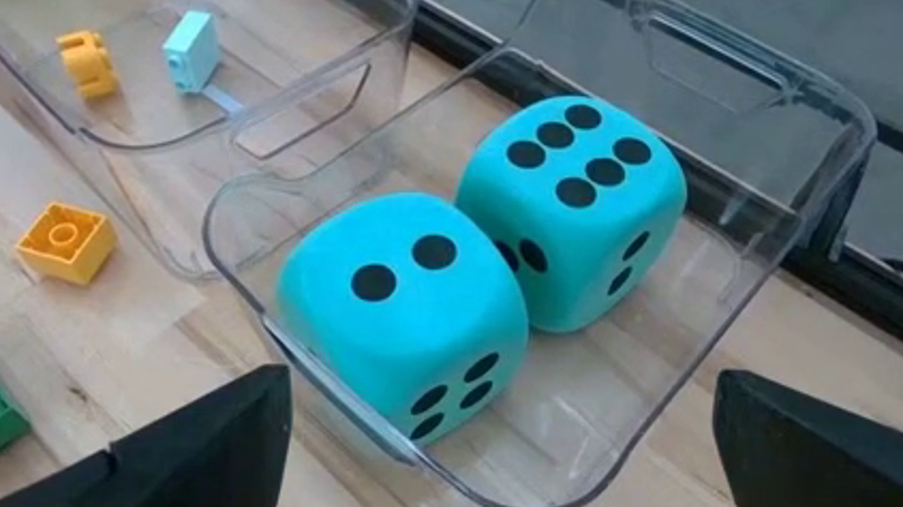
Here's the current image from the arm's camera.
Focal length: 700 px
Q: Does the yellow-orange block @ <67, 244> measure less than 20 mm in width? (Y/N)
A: N
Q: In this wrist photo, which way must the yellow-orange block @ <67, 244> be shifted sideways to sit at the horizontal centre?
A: right
